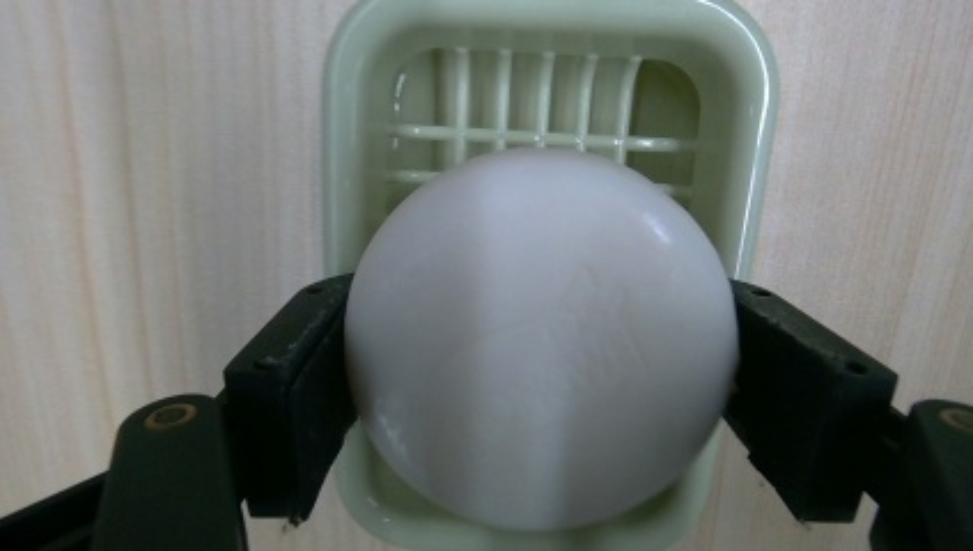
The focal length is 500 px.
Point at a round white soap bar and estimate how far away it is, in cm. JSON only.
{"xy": [542, 317], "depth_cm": 6.9}
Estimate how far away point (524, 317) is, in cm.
6.9
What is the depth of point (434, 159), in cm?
11.7
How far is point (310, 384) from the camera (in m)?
0.071
